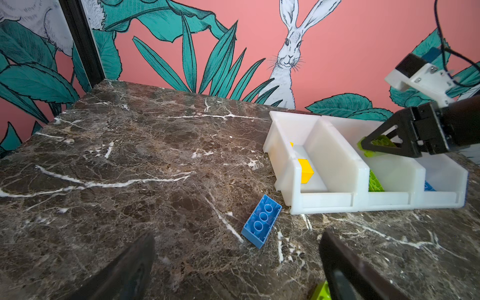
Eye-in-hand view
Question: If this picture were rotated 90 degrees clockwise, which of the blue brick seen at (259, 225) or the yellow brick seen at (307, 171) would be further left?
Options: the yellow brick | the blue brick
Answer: the blue brick

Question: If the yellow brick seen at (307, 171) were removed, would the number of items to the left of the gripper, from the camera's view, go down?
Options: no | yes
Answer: no

